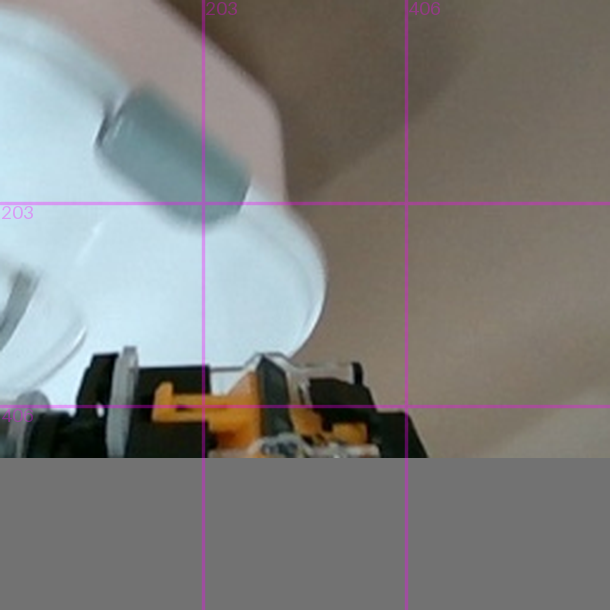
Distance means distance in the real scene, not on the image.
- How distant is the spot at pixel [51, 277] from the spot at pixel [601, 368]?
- about 42 cm
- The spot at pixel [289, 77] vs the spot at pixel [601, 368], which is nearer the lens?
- the spot at pixel [289, 77]
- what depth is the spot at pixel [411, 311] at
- about 65 cm
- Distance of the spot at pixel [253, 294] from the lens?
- about 42 cm
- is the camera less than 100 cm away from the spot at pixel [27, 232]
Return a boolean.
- true
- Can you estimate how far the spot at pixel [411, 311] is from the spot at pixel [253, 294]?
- about 25 cm
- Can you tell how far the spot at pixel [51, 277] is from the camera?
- about 42 cm
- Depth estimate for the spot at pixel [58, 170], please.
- about 38 cm
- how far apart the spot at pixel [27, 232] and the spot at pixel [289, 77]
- about 19 cm
